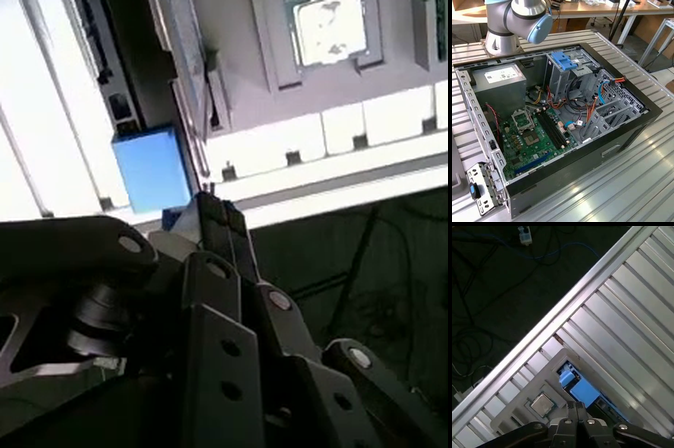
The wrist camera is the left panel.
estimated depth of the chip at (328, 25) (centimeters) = 29
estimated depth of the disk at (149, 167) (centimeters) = 19
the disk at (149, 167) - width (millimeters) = 20
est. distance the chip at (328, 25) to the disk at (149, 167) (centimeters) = 16
